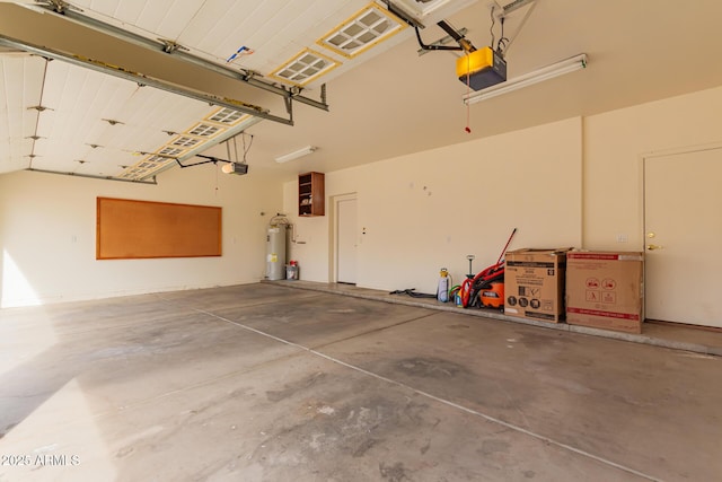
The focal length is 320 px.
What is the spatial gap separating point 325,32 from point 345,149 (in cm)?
426

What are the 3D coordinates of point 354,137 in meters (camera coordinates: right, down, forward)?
(-0.11, -1.82, 5.61)

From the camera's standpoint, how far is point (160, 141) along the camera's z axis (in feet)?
14.1

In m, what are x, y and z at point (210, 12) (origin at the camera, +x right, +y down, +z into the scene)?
(-0.91, -1.38, 1.93)

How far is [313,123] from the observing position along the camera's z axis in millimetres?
4945

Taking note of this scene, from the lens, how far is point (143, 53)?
2.89 m

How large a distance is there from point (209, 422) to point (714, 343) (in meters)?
4.80

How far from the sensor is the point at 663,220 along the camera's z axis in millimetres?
4188

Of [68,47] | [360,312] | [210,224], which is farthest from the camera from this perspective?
[210,224]

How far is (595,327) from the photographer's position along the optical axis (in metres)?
3.96

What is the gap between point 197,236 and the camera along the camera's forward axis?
26.9ft

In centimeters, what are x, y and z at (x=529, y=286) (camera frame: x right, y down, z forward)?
(234, 63, 443)

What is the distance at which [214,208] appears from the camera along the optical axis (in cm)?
852

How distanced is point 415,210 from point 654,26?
432 cm

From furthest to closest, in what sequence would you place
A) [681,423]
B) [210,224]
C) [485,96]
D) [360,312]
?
[210,224], [360,312], [485,96], [681,423]

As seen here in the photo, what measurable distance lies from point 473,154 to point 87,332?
6.47 m

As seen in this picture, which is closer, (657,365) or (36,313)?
(657,365)

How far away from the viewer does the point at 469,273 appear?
5750 mm

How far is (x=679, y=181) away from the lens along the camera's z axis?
13.4 feet

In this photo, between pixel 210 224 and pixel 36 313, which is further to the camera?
pixel 210 224

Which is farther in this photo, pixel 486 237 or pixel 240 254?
pixel 240 254

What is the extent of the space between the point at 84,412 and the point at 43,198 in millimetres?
6166

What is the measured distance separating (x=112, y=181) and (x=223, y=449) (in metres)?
7.38
